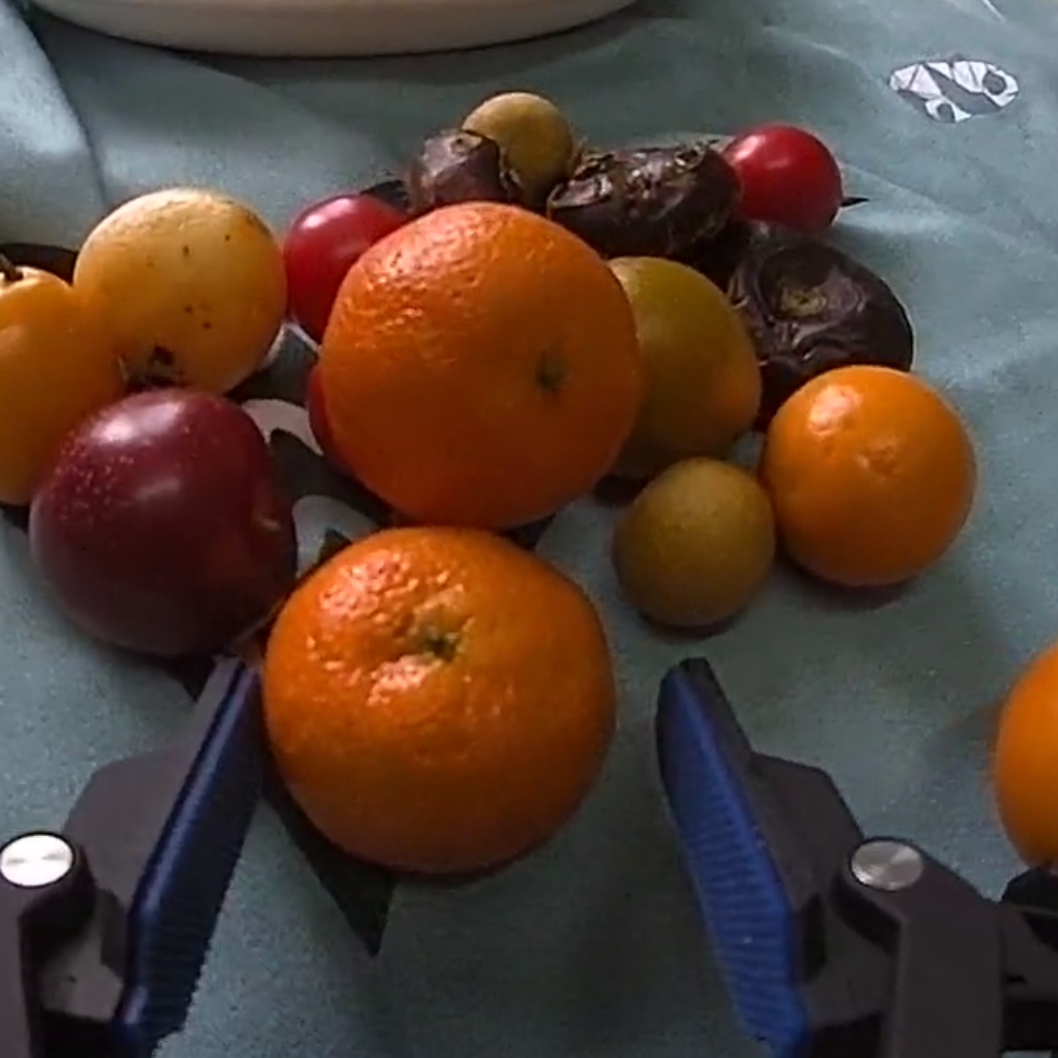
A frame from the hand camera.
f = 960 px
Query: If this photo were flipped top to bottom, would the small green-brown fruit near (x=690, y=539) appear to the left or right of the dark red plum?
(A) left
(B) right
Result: B
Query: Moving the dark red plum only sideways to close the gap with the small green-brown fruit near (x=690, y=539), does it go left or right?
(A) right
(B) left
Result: A
